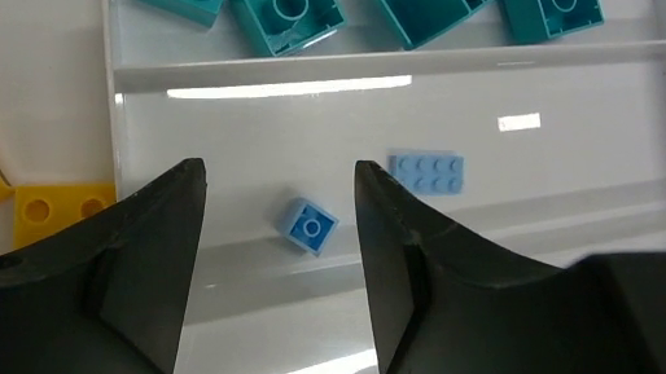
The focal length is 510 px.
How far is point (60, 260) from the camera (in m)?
0.077
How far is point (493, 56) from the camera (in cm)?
20.3
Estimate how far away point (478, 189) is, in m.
0.219
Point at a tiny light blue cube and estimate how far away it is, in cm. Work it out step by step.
Pixel: (310, 227)
Edges: (294, 244), (319, 206)
Span in the image = √((319 - 294)² + (244 - 206)²) = 45 px
Actual span ≈ 1.6 cm
Distance = focal length × actual span / span in the image = 510 × 1.6 / 45 = 18.1 cm
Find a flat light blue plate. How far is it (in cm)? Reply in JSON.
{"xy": [426, 174], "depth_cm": 21.1}
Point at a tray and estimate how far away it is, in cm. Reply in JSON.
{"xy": [408, 51], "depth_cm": 19.0}
